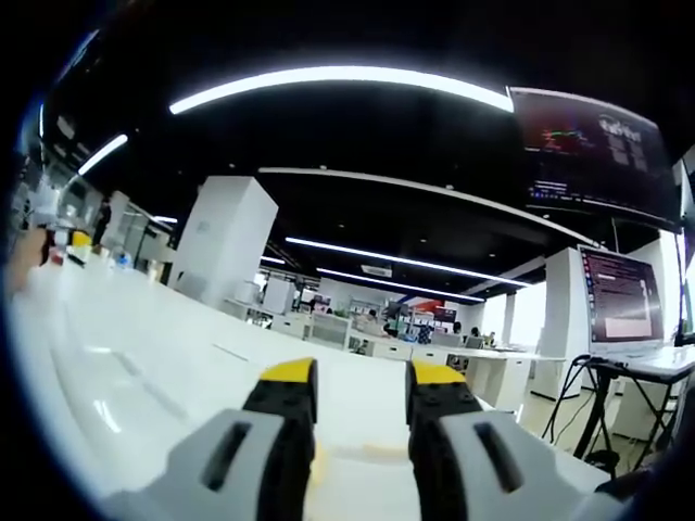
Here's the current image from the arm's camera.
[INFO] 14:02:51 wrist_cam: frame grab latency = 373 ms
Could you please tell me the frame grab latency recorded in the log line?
The recorded frame grab latency is 373 ms.
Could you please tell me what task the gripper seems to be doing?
Reaching over a tabletop
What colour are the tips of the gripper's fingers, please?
The tips of the gripper's fingers are yellow.
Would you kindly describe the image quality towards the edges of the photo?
Curved fisheye distortion with dark corners
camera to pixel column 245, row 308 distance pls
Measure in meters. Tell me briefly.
The camera is 3.06m from pixel column 245, row 308.
